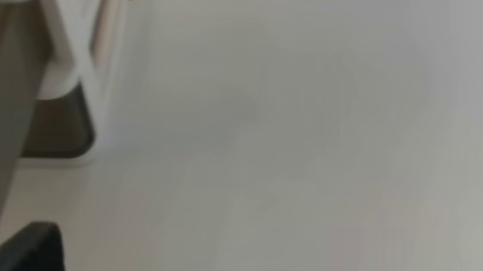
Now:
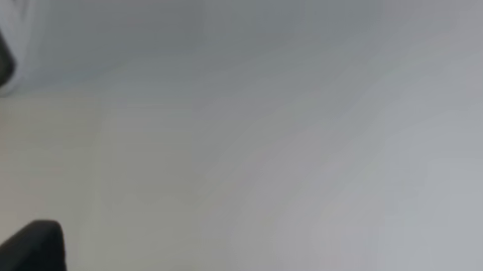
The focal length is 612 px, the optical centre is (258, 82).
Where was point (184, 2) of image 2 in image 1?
[244, 83]
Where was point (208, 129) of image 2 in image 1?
[271, 194]
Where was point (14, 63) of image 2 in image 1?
[94, 133]
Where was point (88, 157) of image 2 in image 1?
[157, 220]
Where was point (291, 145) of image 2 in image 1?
[354, 209]
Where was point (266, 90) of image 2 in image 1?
[325, 157]
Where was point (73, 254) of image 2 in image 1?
on the gripper
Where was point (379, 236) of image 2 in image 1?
out of view
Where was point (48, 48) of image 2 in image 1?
[122, 124]
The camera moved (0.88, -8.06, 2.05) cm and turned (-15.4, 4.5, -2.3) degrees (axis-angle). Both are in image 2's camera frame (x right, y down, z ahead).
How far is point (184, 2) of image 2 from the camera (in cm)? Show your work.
Match in image 1: (244, 83)
Lens distortion: small
With the camera's turn undone = (244, 83) rotated by (15.4, -4.5, 2.3) degrees = (197, -88)
Parallax in y = -88 - 2 = -90 px
Pixels from centre = -88 - 82 = -170 px
Depth = (focal length · move down - pixels from centre · move ahead) / parallax = (612 · (-8.06) - (-170) · 2.05) / (-90) = (-4932.72 - (-348.5)) / (-90) = -4584.22 / (-90) = 50.9 cm
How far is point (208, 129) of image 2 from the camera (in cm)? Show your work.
Match in image 1: (271, 194)
Lens distortion: small
With the camera's turn undone = (271, 194) rotated by (15.4, -4.5, 2.3) degrees = (222, 28)
Parallax in y = 28 - 129 = -101 px
Pixels from centre = 28 - 82 = -54 px
Depth = (focal length · move down - pixels from centre · move ahead) / parallax = (612 · (-8.06) - (-54) · 2.05) / (-101) = (-4932.72 - (-110.7)) / (-101) = -4822.02 / (-101) = 47.7 cm
